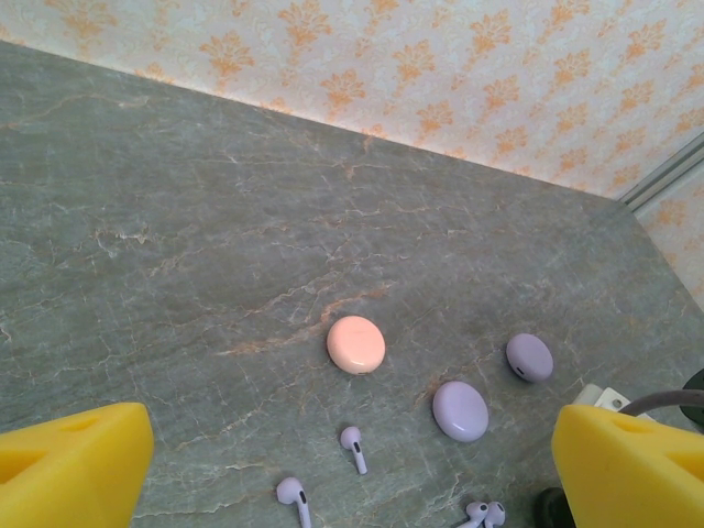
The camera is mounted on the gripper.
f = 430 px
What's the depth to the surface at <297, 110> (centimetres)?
55.3

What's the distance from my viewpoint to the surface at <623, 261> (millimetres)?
661

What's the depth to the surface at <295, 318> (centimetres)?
36.2

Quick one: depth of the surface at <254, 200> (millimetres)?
420

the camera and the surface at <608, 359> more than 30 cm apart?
yes

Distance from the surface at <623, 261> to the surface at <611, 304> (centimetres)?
12.4

